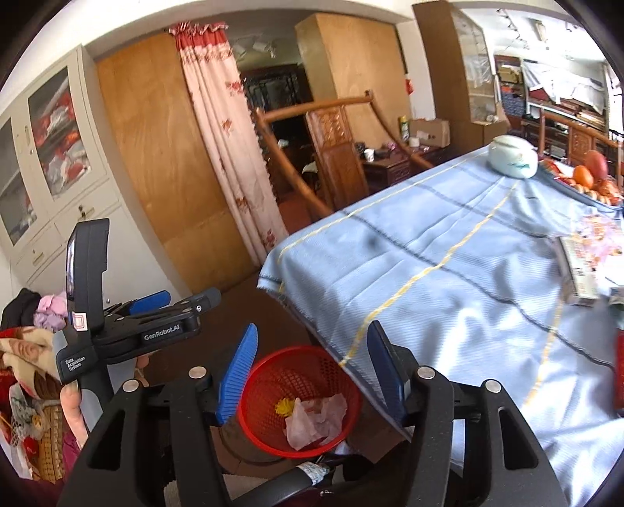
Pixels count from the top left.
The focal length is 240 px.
[INFO] shallower of the long table located at (448, 273) and the spot at (170, 359): The long table located at (448, 273)
[INFO] far object the spot at (261, 106) vs the spot at (377, 159): The spot at (261, 106)
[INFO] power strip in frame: No
[INFO] the spot at (256, 379) range from camera: 40.2 cm
